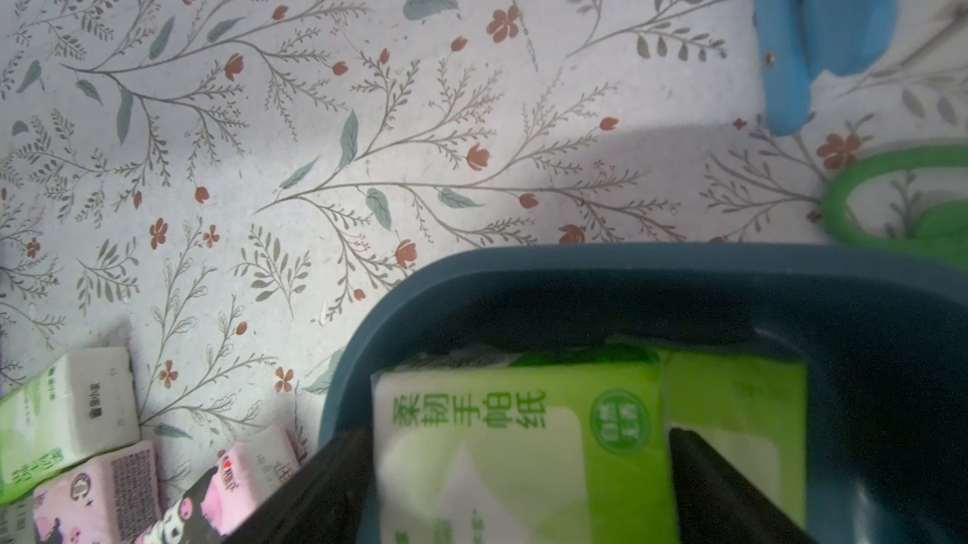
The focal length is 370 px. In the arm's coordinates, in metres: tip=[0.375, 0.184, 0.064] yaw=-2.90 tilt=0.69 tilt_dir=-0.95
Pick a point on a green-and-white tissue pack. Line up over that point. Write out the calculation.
Green-and-white tissue pack: at (490, 491)
Going straight down, the gripper lands at: (517, 454)
Error right in the image ≈ -0.003 m
Error up in the image ≈ -0.004 m
Image right, in the arm's axes = (cos(yaw), sin(yaw)) = (cos(-2.90), sin(-2.90)) = (-0.971, -0.239)
Image up, in the arm's axes = (-sin(yaw), cos(yaw)) = (0.239, -0.971)
Move = error right · image right + error up · image up = -0.003 · (-0.971, -0.239) + (-0.004) · (0.239, -0.971) = (0.002, 0.005) m
Goal = tip + move = (0.375, 0.184) + (0.002, 0.005) = (0.377, 0.189) m
Distance to move = √(0.002² + 0.005²) = 0.005 m
Lined up already (within 0.02 m)? 0.005 < 0.02, so yes
